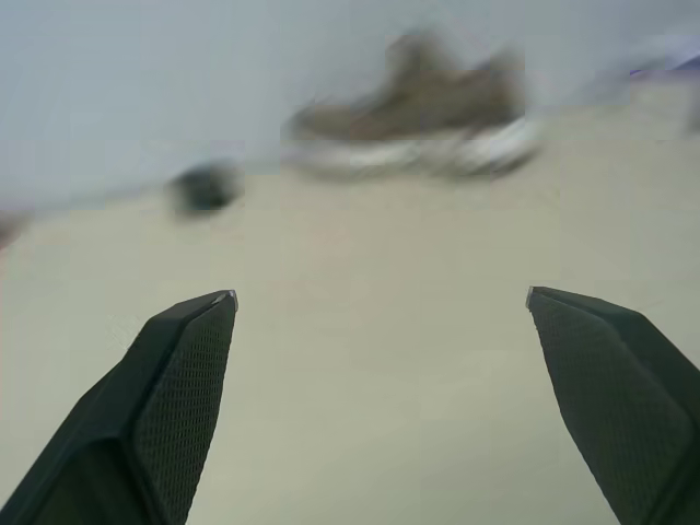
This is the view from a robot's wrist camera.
[INFO] estimated depth of pixel (144, 396): 6 cm
[INFO] closer to viewer pixel (518, 127) vs pixel (203, 448): pixel (203, 448)
[INFO] pixel (171, 314) → pixel (518, 127) length: 45 cm
[INFO] camera proximity pixel (441, 73) vs pixel (188, 319): pixel (188, 319)
[INFO] pixel (171, 314) depth: 8 cm
[INFO] pixel (198, 416) depth estimate: 8 cm
[INFO] pixel (203, 448) → pixel (441, 73) length: 46 cm
[INFO] point-to-point distance pixel (144, 396)–pixel (188, 319): 2 cm
